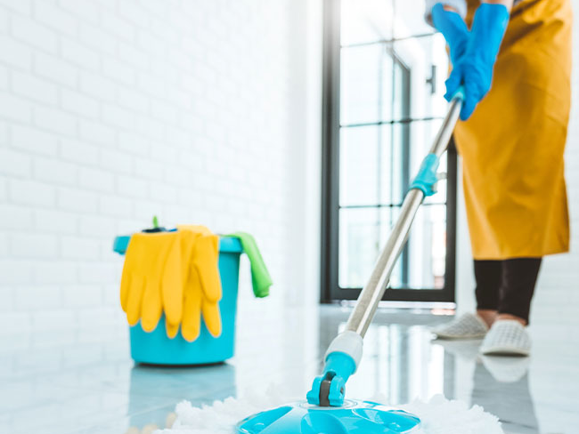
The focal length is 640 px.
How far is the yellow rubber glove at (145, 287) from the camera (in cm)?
134.8
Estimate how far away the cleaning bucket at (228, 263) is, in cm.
142.1
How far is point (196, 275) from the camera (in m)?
1.353
